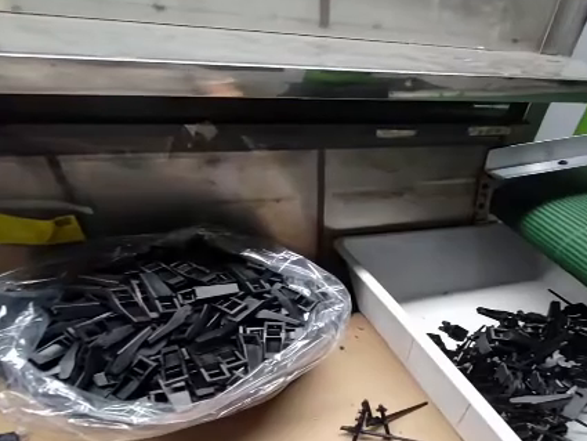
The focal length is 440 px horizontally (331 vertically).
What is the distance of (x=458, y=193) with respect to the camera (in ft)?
2.147

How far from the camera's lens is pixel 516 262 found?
2.347ft

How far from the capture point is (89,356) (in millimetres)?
367

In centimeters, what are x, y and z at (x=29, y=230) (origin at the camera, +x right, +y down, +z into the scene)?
(-25.7, 2.2, 51.5)

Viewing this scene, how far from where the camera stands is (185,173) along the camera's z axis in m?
0.539

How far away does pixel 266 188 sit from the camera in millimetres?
570

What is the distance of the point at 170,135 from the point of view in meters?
0.509

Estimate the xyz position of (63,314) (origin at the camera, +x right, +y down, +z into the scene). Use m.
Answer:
(-0.202, 0.113, 0.423)

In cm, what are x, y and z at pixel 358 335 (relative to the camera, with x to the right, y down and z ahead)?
(8.3, 19.9, 56.1)

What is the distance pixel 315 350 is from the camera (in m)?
0.392

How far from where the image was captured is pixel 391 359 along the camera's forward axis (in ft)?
1.681

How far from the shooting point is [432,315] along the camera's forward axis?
604 mm
